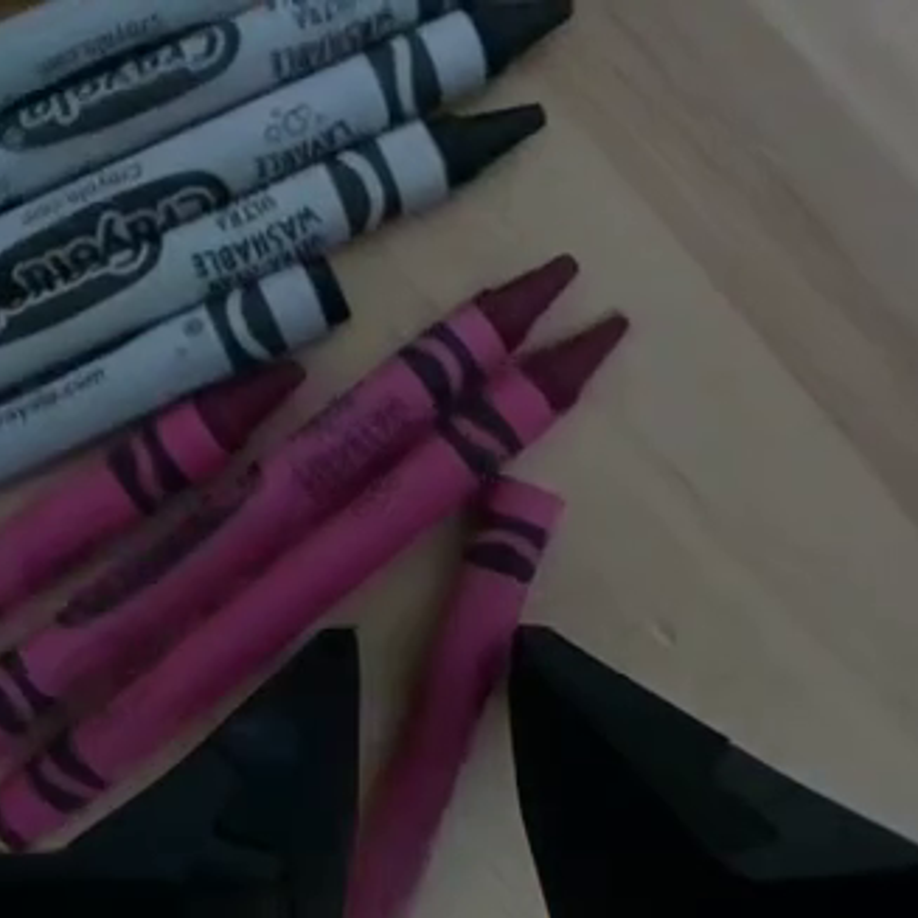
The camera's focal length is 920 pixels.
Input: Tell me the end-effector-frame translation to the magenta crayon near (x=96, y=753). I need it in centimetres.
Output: 3.8 left / 0.4 down / 1.2 back
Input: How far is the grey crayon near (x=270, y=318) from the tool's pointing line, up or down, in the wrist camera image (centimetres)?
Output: 4.1 up
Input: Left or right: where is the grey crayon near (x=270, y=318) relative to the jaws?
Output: left
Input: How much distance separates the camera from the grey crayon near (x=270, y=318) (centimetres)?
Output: 9.6
